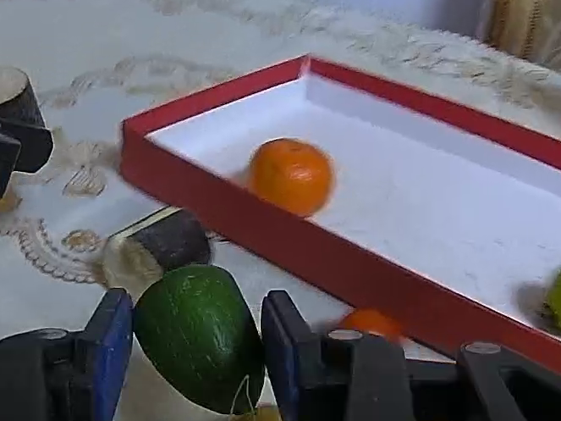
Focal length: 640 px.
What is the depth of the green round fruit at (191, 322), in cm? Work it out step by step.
Actual size ≈ 3.3 cm
Edges: (167, 273), (237, 413)
Size in pixels = √((237 − 167)² + (413 − 273)²) = 157 px
Depth = focal length × actual size / size in pixels = 640 × 3.3 / 157 = 13.5 cm
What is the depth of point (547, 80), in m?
0.589
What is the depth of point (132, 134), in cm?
32.8
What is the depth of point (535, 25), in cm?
84.6
